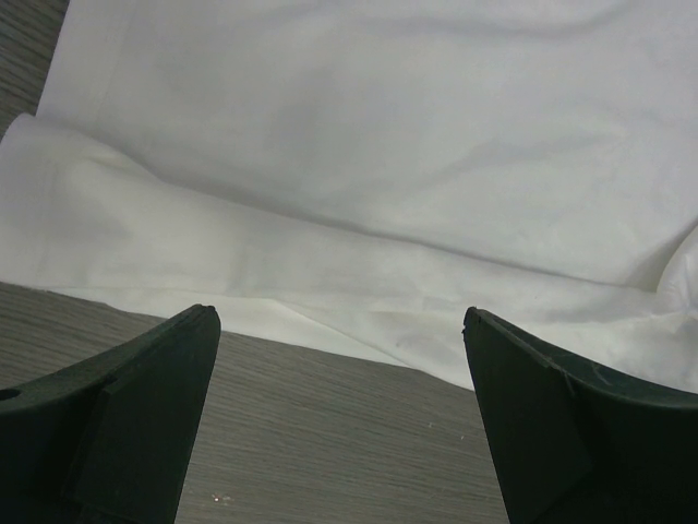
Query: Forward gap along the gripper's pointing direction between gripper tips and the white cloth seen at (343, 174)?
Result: 0.101 m
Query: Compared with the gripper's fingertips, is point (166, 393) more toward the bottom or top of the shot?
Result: bottom
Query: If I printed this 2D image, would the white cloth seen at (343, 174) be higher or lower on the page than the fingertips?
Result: higher
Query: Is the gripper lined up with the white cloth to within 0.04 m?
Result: yes
